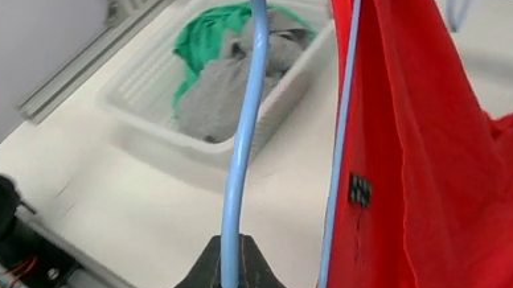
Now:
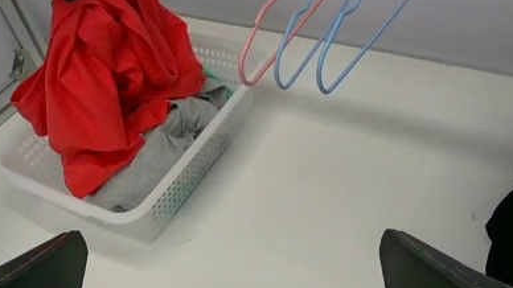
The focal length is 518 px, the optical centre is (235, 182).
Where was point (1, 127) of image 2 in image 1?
[100, 70]
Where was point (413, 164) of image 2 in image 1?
[495, 103]
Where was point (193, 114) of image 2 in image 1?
[280, 55]
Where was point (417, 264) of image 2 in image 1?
on the gripper
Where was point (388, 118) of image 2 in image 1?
[471, 58]
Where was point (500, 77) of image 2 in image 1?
out of view
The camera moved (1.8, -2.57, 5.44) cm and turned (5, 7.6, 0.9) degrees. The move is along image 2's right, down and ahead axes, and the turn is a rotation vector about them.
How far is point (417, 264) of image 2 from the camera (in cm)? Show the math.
Same point in image 1: it moves with the camera, so can't triangulate
Estimated depth ≈ 12.3 cm
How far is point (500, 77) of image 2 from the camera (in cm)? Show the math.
Same point in image 1: out of view, so can't triangulate
Estimated depth ≈ 78.6 cm
